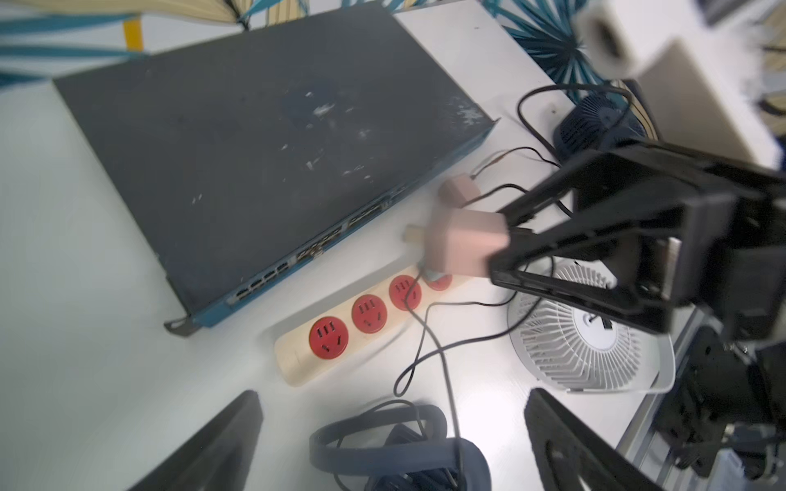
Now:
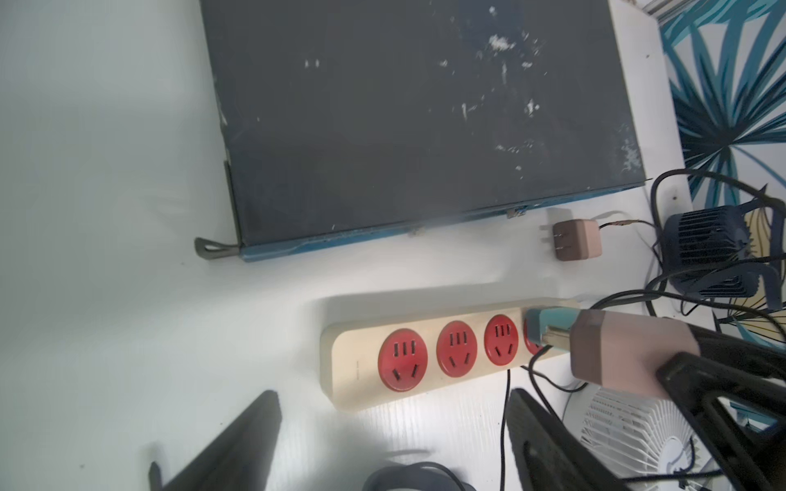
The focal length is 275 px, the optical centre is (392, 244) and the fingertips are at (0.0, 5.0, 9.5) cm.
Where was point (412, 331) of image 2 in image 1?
[328, 316]
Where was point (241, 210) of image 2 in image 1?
[183, 297]
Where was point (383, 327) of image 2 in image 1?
[306, 323]
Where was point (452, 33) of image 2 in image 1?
[284, 125]
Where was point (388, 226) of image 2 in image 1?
[285, 259]
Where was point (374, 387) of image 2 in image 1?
[313, 363]
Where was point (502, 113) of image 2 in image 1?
[340, 150]
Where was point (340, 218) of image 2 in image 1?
[245, 270]
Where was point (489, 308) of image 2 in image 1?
[388, 276]
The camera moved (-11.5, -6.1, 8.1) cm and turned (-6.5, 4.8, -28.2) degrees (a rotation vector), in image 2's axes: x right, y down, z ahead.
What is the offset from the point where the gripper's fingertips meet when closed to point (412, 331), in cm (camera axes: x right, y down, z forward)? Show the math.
In image 1: (328, 316)
Lens distortion: small
Corrected for the turn = (328, 316) rotated by (6.5, -4.8, 28.2) degrees = (286, 242)
Disparity in x = 286 - 412 = -126 px
Pixels from centre = 286 - 392 = -106 px
Depth = (focal length · move right - pixels from centre · move ahead) / disparity = (275 · (-11.5) - (-106) · 8.1) / (-126) = (-3162.5 - (-858.6)) / (-126) = -2303.9 / (-126) = 18.3 cm
Right of the camera ≈ 1.3 cm
Down from the camera ≈ 5.4 cm
Offset = (right, down, depth) - fingertips = (1.3, 5.4, 18.3) - (0.0, 5.0, 9.5) = (1.3, 0.4, 8.8) cm
Would closing now pinch that exact spot? no
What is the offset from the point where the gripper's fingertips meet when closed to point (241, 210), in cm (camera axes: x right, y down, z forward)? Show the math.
In image 1: (183, 297)
Lens distortion: small
Corrected for the turn = (183, 297) rotated by (6.5, -4.8, 28.2) degrees = (151, 151)
Disparity in x = 151 - 241 = -90 px
Pixels from centre = 151 - 392 = -241 px
Depth = (focal length · move right - pixels from centre · move ahead) / disparity = (275 · (-11.5) - (-241) · 8.1) / (-90) = (-3162.5 - (-1952.1)) / (-90) = -1210.4 / (-90) = 13.4 cm
Right of the camera ≈ -7.4 cm
Down from the camera ≈ -1.5 cm
Offset = (right, down, depth) - fingertips = (-7.4, -1.5, 13.4) - (0.0, 5.0, 9.5) = (-7.4, -6.5, 3.9) cm
Would closing now pinch that exact spot? no
